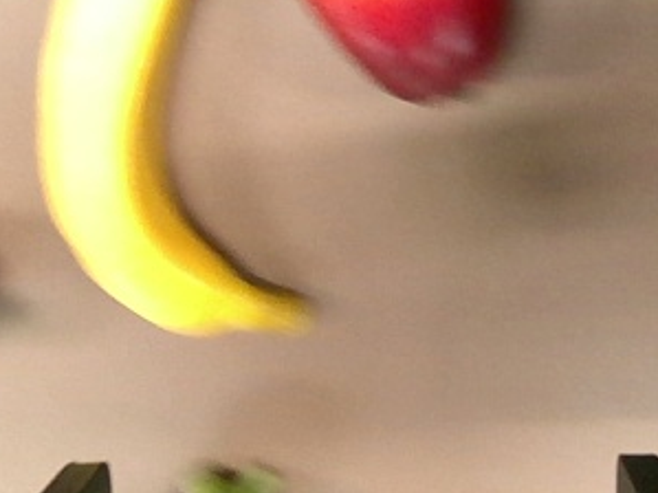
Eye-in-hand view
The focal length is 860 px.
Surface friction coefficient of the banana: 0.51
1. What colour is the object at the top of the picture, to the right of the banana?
Red
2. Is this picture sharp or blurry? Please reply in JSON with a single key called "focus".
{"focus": "blurry"}
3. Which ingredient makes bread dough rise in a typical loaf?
Yeast
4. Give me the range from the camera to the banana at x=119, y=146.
~32.9 cm
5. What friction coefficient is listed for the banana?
0.51
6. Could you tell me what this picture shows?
A blurry close view of a yellow banana and part of a shiny red object on a plain beige-brown surface, with a bit of something green at the bottom edge and dark tips in the lower corners.
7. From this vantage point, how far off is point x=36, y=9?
~34.1 cm
